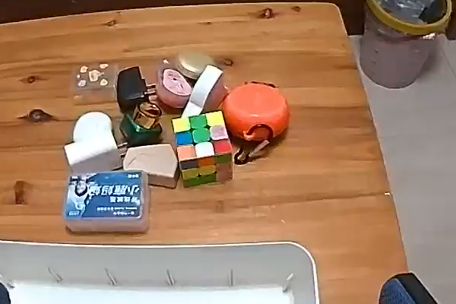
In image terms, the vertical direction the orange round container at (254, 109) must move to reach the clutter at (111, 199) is down.
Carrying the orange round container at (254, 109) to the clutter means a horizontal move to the left in the frame.
